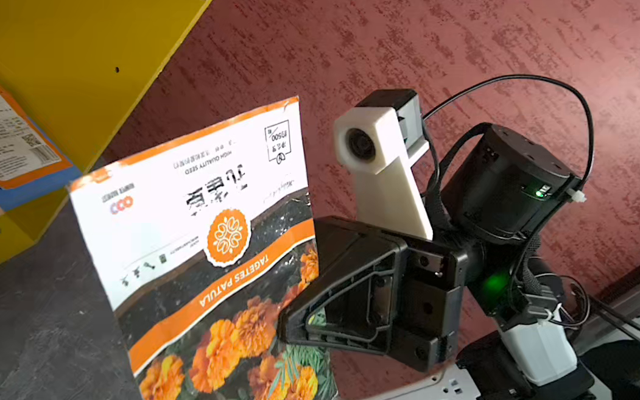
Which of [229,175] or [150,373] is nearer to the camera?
[150,373]

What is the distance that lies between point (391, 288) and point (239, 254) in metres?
0.10

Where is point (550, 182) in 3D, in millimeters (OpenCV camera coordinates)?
(142, -10, 282)

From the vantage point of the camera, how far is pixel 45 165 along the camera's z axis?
43.1 cm

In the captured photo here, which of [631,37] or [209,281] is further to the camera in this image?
[631,37]

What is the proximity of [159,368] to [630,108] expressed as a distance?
2.536ft

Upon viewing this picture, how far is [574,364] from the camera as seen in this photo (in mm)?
472

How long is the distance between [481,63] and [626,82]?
0.20 meters

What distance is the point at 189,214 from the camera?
0.503ft

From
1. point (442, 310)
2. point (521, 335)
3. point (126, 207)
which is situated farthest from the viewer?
point (521, 335)

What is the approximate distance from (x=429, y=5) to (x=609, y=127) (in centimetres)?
32.6

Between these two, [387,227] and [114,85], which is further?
[114,85]

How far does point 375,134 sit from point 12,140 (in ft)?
1.36

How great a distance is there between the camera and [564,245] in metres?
0.75

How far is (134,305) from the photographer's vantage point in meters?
0.14

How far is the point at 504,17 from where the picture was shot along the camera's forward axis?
68.3 centimetres

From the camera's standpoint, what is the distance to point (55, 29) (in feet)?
1.42

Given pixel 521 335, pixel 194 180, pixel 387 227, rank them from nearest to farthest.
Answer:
pixel 194 180, pixel 387 227, pixel 521 335

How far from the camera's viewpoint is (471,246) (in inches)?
12.20

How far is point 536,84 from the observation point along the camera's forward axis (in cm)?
69.8

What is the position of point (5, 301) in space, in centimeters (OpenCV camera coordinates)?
(-37.7, 11.3, 44.3)

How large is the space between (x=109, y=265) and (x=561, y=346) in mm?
455

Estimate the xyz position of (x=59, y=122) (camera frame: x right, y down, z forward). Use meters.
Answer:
(-0.321, -0.089, 0.465)
